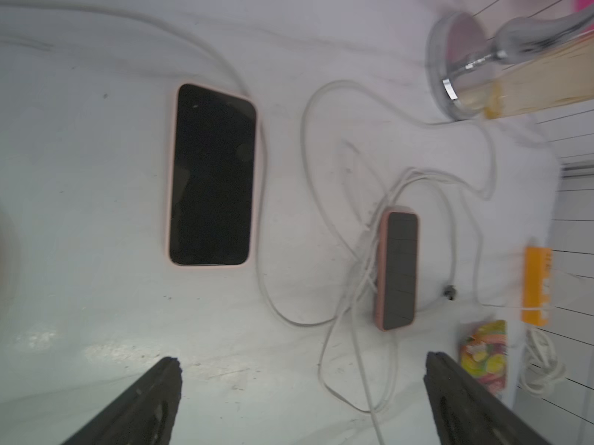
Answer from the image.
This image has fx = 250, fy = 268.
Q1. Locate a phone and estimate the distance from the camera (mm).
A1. [212, 175], 221 mm

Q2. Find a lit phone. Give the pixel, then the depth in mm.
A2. I can't answer that: there isn't a lit phone in the photo.

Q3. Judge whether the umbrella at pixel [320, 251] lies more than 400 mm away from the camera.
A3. I can't see the umbrella here.

